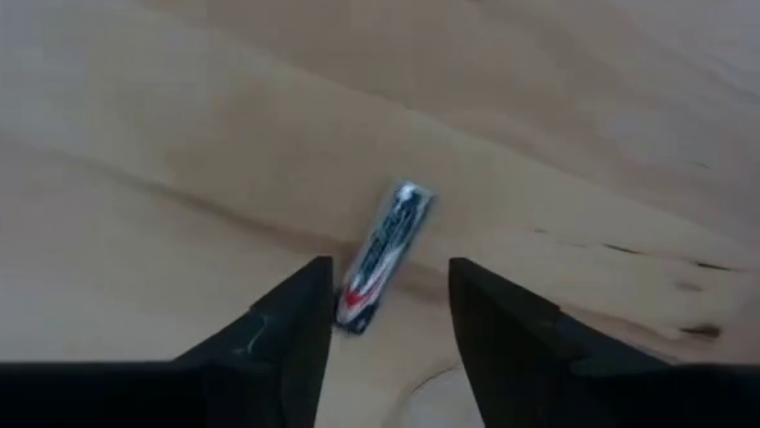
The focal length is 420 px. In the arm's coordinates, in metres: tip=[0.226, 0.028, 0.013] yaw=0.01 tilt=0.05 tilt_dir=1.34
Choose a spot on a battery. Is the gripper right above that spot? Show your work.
Battery: pixel (381, 255)
Where the gripper would land: (385, 235)
Gap right in the image ≈ -0.001 m
Gap up in the image ≈ -0.007 m
Image right, in the arm's axes = (cos(yaw), sin(yaw)) = (cos(0.01), sin(0.01)) = (1.000, 0.010)
Image up, in the arm's axes = (-sin(yaw), cos(yaw)) = (-0.010, 1.000)
Move = gap right × image right + gap up × image up = -0.001 × (1.000, 0.010) + (-0.007) × (-0.010, 1.000) = (-0.001, -0.007) m
New position = tip + move = (0.226, 0.028) + (-0.001, -0.007) = (0.225, 0.021) m
Distance to move = √((-0.001)² + (-0.007)²) = 0.007 m
Lined up (within 0.02 m)? 0.007 < 0.02, so yes
